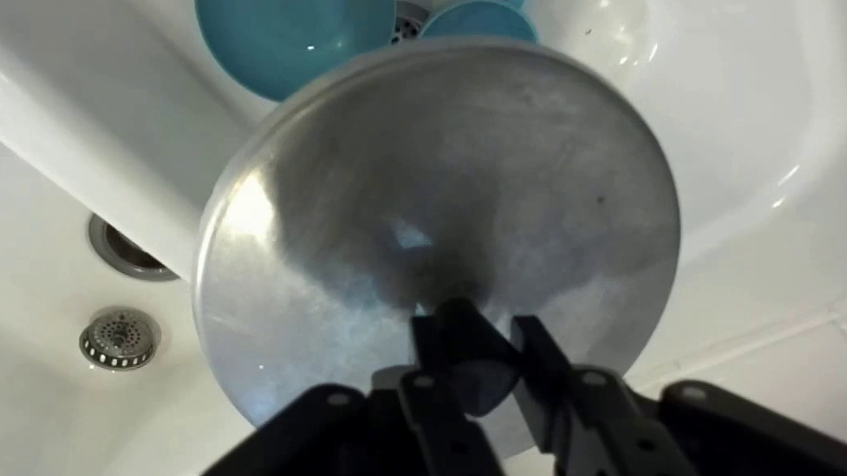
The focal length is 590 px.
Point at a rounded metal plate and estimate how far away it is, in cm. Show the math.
Position in the image: (455, 173)
Edge pixels: (199, 253), (672, 184)
Apparent size = √((672 − 199)² + (253 − 184)²) = 478 px
Physical size ≈ 13.5 cm
Distance = focal length × physical size / apparent size = 590 × 13.5 / 478 = 16.7 cm
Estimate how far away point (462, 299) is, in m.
0.170
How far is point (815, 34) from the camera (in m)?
0.301
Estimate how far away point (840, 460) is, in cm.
9.9
